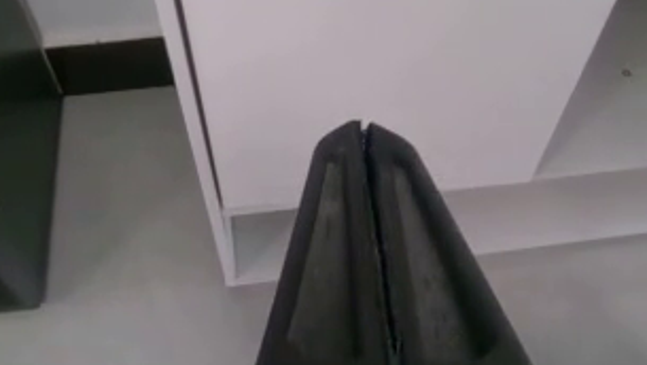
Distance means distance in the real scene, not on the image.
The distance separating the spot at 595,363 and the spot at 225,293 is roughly 13 in.
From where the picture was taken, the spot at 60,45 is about 28 in away.
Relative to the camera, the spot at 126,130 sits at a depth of 29 in.
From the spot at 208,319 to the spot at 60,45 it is 13 in.
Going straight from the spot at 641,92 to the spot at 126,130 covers 20 in.
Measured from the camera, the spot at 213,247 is 26 in away.
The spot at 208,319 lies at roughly 25 in from the camera.
